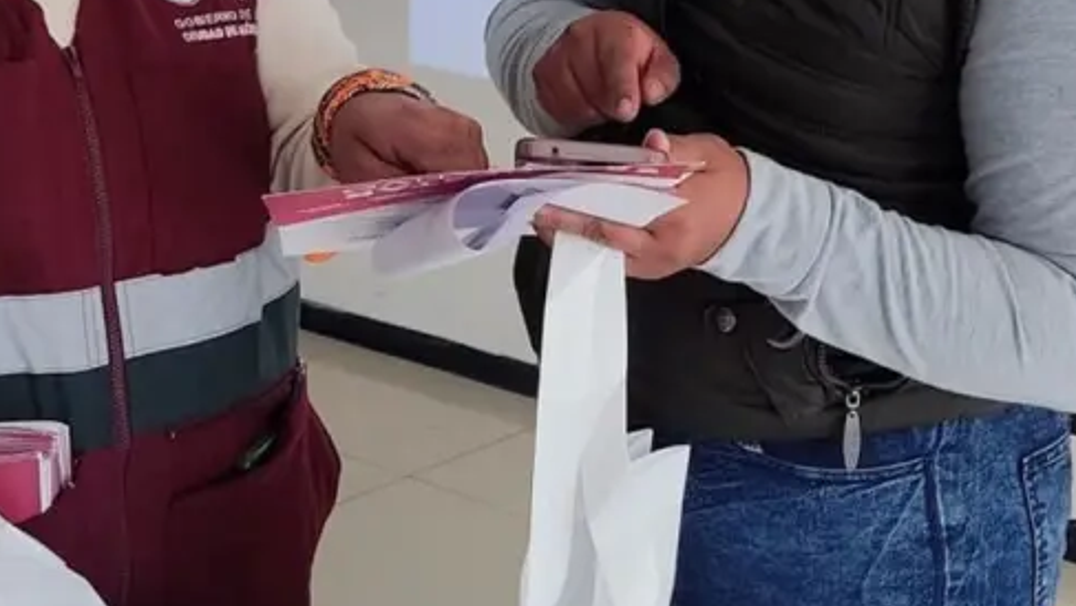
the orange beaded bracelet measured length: 0.07 m
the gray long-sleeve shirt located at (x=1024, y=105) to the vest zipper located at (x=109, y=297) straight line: 0.57 m
